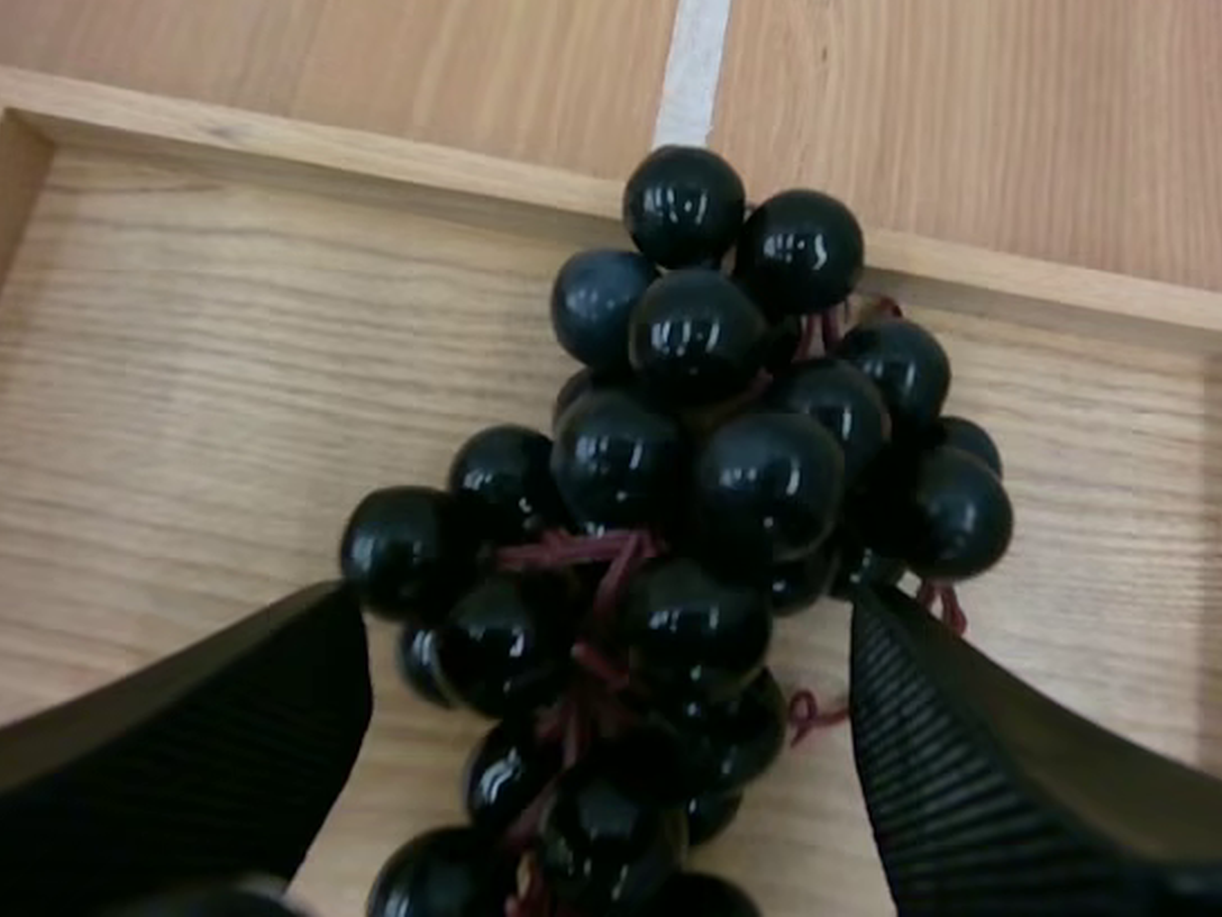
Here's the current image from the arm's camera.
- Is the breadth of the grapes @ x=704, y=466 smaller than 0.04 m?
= yes
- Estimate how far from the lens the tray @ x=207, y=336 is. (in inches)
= 6.5
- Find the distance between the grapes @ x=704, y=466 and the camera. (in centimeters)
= 11.5
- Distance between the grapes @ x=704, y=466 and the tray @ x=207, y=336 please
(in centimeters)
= 10.9
